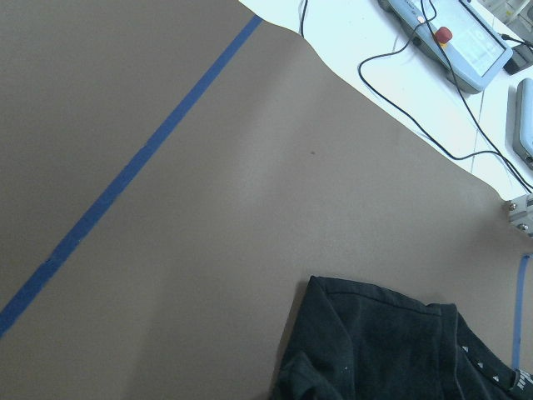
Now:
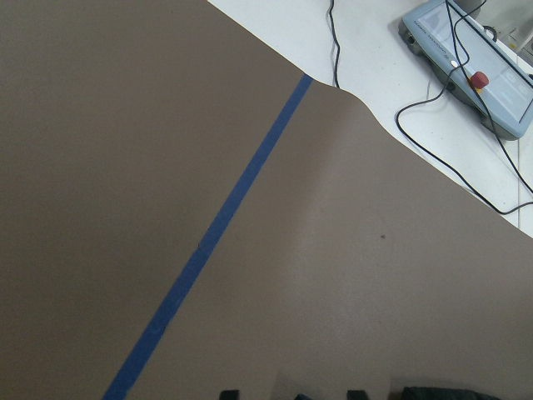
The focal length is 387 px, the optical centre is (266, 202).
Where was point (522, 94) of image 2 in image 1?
[489, 51]
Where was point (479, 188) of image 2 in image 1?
[435, 135]
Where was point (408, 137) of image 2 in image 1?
[368, 85]
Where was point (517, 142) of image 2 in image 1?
[481, 96]
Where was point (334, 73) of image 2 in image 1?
[300, 24]
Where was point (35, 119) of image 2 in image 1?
[11, 39]
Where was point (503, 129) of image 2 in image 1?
[465, 82]
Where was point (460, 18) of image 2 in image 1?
out of view
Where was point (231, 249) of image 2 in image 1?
[174, 151]
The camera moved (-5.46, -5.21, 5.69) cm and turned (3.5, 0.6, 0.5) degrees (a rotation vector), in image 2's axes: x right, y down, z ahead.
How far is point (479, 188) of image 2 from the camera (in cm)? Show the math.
Same point in image 1: (435, 135)
Lens distortion: small
Without the rotation = (435, 135) rotated by (-3.5, -0.6, -0.5) degrees = (428, 158)
Shift in x = 428 - 479 = -51 px
Pixels from centre = 428 - 266 = 162 px
Depth = (focal length * move right - pixels from centre * move ahead) / shift = (387 * (-5.46) - 162 * 5.69) / (-51) = (-2113.02 - 921.78) / (-51) = -3034.8 / (-51) = 59.5 cm
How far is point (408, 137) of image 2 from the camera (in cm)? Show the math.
Same point in image 1: (368, 85)
Lens distortion: small
Without the rotation = (368, 85) rotated by (-3.5, -0.6, -0.5) degrees = (361, 110)
Shift in x = 361 - 408 = -47 px
Pixels from centre = 361 - 266 = 95 px
Depth = (focal length * move right - pixels from centre * move ahead) / shift = (387 * (-5.46) - 95 * 5.69) / (-47) = (-2113.02 - 540.55) / (-47) = -2653.57 / (-47) = 56.5 cm
